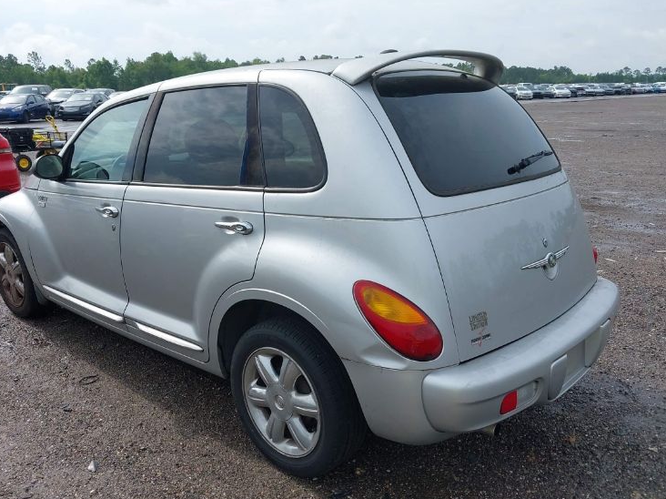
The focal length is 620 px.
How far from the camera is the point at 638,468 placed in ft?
9.52

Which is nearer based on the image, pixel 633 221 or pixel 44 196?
pixel 44 196

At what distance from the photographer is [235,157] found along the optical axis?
3.02 meters

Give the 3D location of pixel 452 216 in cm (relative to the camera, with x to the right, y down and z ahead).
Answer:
(47, -13, 247)

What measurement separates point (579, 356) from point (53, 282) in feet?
10.9

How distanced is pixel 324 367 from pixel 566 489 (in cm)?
124

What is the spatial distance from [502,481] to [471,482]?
14 centimetres

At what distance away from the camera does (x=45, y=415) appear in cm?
343

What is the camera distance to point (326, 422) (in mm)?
2588

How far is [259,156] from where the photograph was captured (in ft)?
9.50

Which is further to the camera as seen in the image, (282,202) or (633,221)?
(633,221)

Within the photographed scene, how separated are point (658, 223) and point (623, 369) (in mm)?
4465

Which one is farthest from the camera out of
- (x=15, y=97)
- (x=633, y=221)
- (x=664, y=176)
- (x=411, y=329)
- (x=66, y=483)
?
(x=15, y=97)

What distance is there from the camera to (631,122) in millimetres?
26440

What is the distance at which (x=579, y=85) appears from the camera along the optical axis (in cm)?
8008

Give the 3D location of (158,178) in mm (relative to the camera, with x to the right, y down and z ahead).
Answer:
(-952, -385, 3357)

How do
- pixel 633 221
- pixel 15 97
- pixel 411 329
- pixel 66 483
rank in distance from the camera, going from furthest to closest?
pixel 15 97, pixel 633 221, pixel 66 483, pixel 411 329

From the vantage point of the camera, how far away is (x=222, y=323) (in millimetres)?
2982

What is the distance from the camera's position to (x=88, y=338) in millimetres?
4487

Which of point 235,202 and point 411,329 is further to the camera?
point 235,202

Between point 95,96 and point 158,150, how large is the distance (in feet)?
109

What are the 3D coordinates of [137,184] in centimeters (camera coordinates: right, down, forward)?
(-109, -36, 343)

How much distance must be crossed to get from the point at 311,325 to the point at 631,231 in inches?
231
